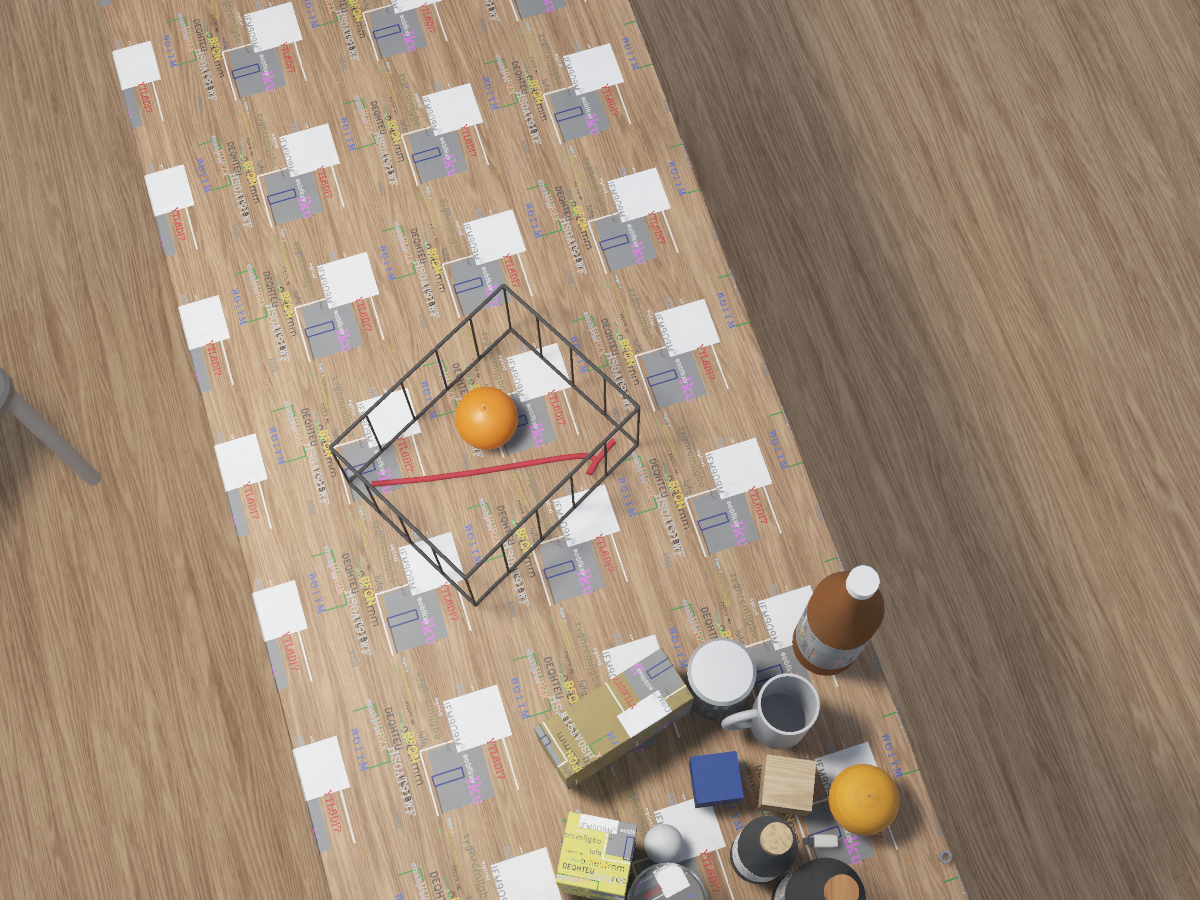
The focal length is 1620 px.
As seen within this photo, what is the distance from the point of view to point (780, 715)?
5.968 feet

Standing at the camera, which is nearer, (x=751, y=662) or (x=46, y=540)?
(x=751, y=662)

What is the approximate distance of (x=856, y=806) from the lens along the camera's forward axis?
1725 mm

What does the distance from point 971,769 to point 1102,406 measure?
2.249ft

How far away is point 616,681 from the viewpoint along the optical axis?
1737 millimetres

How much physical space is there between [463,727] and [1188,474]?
5.080ft

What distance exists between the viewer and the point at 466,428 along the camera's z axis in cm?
187.3

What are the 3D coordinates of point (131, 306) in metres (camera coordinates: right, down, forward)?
(-0.843, -0.258, 2.917)

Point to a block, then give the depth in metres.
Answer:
(787,785), 1.746 metres

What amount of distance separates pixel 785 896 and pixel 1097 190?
1.798 metres

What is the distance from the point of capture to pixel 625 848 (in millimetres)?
1592

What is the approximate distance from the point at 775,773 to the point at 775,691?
101 millimetres

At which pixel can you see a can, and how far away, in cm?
(720, 678), 172.6 cm

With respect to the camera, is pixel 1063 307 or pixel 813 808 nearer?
pixel 813 808

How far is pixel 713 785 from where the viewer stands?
175.0 cm

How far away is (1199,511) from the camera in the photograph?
2779 mm

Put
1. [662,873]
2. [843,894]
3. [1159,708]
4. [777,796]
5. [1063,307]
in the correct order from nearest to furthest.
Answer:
1. [843,894]
2. [662,873]
3. [777,796]
4. [1159,708]
5. [1063,307]

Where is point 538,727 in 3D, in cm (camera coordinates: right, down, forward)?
(-6.5, 29.5, 172.2)

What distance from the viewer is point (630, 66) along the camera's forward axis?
2084 millimetres
